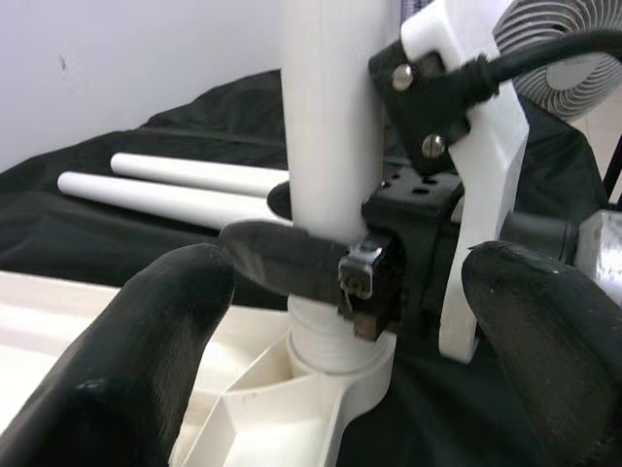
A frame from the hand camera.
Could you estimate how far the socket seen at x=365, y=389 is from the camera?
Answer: Estimated at 18.7 cm.
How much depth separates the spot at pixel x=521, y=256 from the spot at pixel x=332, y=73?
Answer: It's 3.9 cm farther away.
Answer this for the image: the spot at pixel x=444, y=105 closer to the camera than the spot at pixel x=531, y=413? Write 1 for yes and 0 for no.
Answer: 0
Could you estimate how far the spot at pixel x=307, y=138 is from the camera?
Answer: 13.3 cm.
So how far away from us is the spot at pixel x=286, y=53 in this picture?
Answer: It's roughly 12.7 cm from the lens.
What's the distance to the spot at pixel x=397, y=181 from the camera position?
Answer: Approximately 14.0 cm.
